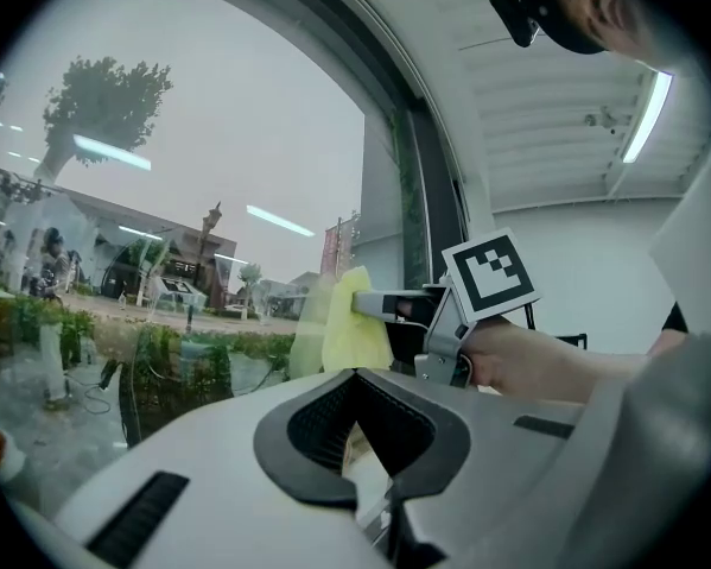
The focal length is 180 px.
Query: is the surface at 446,193 closer than 100 cm to the camera
Result: Yes.
Query: Check whether the surface at 410,200 lies at a greater depth than the surface at 471,141.
Result: No.
Query: Find the distance between the surface at 394,252 and the camera. Tell me briefly.
Result: Roughly 71.2 cm.
Query: How far is the surface at 480,145 to the surface at 433,236? Tell me briefly.
Result: Just about 139.7 cm.
Query: Can you tell how far the surface at 417,242 is from the camera? Tell me briefly.
Result: 66.6 cm or so.
Query: Could you figure out which of the surface at 433,236 and the surface at 480,145 is farther away? Tell me briefly.
Result: Farther: the surface at 480,145
